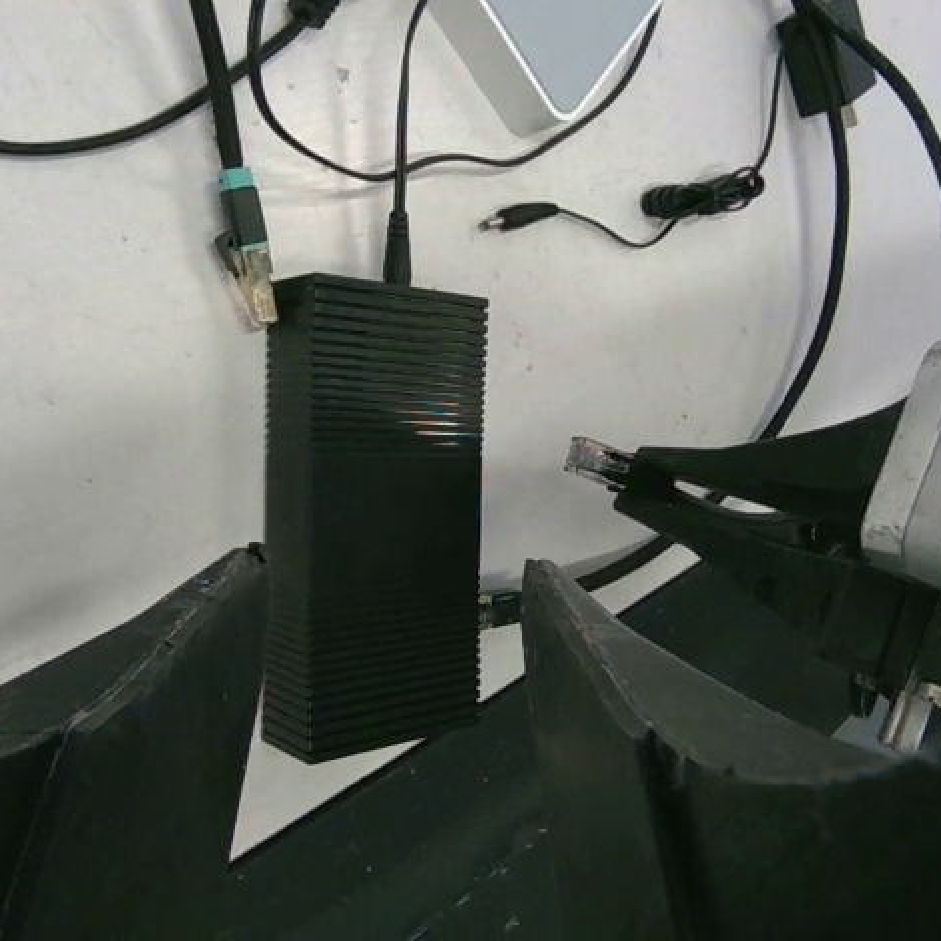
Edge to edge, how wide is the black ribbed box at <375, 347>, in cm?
Roughly 6.8 centimetres
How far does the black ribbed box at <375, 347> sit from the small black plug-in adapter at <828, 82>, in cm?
Roughly 29.7 centimetres
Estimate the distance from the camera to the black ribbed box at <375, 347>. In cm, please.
Roughly 25.3 centimetres
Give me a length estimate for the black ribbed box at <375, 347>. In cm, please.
Roughly 13.7 centimetres
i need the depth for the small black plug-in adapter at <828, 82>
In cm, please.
Roughly 40.6 centimetres
